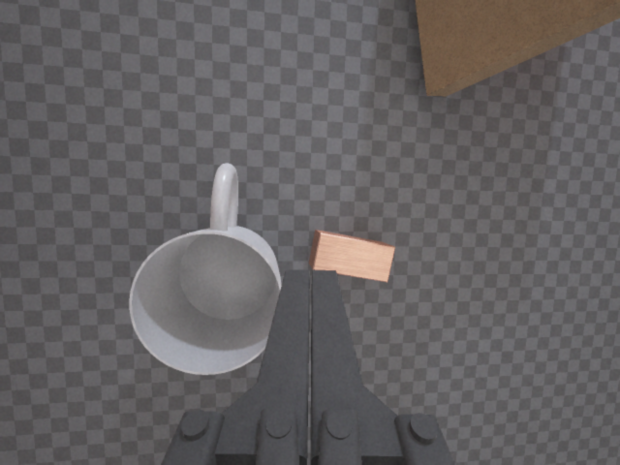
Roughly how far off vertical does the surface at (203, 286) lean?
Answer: 90°
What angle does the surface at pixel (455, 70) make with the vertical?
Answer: 22°
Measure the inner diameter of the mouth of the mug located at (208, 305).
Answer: 80 millimeters
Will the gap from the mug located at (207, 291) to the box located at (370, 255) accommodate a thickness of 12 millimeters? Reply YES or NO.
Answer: YES
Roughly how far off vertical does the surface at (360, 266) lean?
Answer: 90°
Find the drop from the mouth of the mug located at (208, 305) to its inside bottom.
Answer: 68 millimeters
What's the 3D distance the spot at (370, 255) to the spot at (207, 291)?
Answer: 131 millimeters
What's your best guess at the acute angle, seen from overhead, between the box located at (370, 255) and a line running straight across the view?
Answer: 11°
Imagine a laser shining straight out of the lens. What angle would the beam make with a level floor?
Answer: 81°
